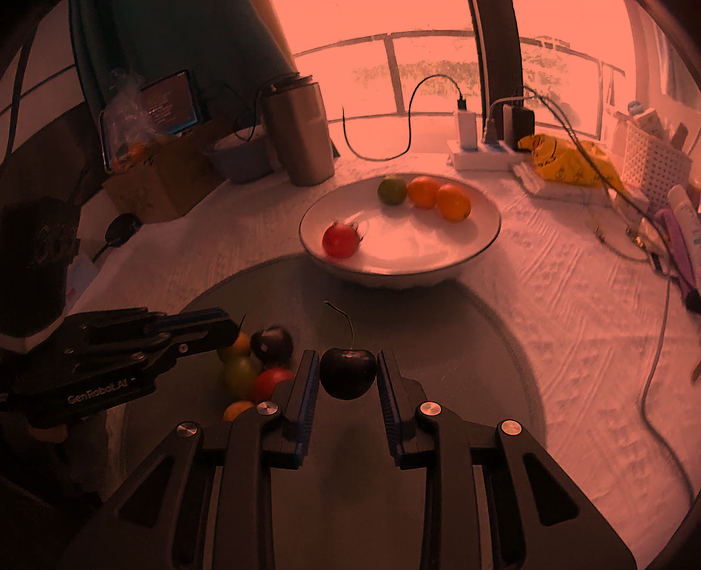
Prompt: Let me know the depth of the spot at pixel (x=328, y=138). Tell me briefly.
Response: It's 353 mm away.

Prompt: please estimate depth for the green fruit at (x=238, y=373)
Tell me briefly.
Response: Estimated at 147 mm.

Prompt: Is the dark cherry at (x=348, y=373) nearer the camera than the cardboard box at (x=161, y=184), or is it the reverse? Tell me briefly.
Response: The dark cherry, I think.

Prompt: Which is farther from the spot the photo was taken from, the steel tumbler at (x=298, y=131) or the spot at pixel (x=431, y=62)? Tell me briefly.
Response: The farther one is the spot at pixel (x=431, y=62).

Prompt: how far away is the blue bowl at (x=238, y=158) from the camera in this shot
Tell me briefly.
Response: Estimated at 396 mm.

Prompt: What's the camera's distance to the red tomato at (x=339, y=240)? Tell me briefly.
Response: Close to 214 mm.

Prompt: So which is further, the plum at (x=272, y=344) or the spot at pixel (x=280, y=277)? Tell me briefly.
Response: The spot at pixel (x=280, y=277), I'd say.

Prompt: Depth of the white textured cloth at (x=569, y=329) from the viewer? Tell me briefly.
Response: It's 139 mm away.

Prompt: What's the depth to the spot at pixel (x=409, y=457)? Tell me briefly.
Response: It's roughly 65 mm from the lens.

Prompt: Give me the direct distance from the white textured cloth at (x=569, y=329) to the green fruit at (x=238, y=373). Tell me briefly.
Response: 222 mm or so.

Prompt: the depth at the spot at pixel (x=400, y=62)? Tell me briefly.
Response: Roughly 1316 mm.

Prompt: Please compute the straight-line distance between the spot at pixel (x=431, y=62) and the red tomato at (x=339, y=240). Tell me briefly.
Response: Close to 1842 mm.

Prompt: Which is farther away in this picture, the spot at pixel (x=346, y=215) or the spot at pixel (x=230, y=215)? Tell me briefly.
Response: The spot at pixel (x=230, y=215) is further.

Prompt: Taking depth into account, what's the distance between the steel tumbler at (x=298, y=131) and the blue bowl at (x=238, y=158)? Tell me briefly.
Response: Roughly 139 mm in a straight line.

